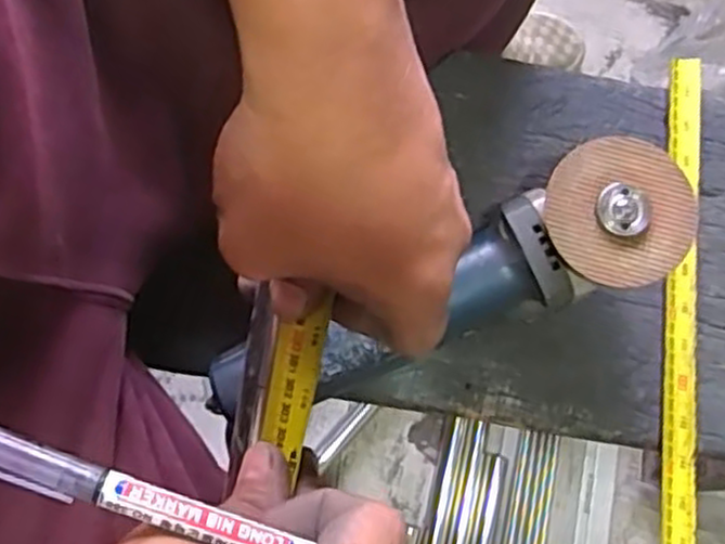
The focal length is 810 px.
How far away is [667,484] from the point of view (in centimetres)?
52.6

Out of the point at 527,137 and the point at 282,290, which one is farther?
the point at 527,137

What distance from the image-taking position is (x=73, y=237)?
379 millimetres

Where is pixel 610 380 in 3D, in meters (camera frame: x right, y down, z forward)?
(0.162, 0.071, 0.532)

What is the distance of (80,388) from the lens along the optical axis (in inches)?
14.97

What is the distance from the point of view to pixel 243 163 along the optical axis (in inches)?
10.21

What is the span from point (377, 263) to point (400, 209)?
0.77 inches

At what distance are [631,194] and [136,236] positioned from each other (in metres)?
0.271

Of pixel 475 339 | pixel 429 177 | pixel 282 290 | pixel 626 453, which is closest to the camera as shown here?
pixel 429 177

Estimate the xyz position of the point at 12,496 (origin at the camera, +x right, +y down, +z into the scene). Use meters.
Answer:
(-0.140, 0.090, 0.325)

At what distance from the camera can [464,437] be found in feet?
2.980

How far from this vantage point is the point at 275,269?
27.6cm

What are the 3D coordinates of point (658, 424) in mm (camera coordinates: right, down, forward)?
(192, 99, 531)

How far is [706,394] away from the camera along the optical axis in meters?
0.535

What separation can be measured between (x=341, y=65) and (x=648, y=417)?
38.2 cm

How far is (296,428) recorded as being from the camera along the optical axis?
32.6 cm

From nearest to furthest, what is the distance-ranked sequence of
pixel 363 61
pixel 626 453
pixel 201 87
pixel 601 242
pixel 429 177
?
pixel 363 61 → pixel 429 177 → pixel 201 87 → pixel 601 242 → pixel 626 453

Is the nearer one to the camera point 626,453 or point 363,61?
point 363,61

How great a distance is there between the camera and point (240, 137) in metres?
0.259

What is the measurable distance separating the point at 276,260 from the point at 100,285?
0.514 ft

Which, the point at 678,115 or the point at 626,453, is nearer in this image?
the point at 678,115

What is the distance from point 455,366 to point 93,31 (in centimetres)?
29.6

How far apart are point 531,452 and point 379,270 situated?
2.261 ft
